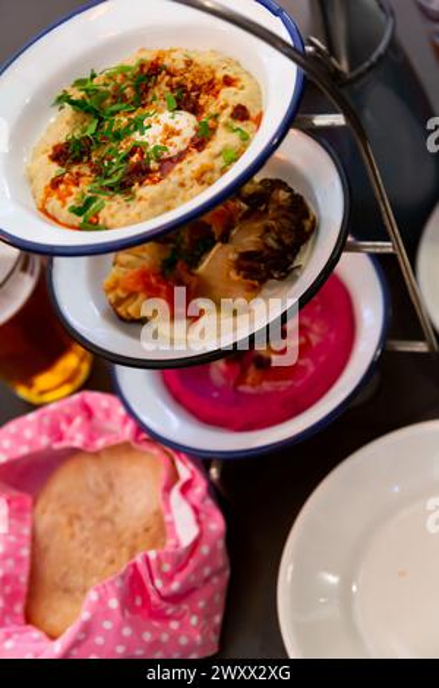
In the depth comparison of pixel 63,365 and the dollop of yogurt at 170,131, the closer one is the dollop of yogurt at 170,131.
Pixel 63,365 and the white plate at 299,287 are 12.7 inches apart.
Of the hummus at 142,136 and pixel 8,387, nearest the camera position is the hummus at 142,136.
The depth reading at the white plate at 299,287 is 30.5 inches.
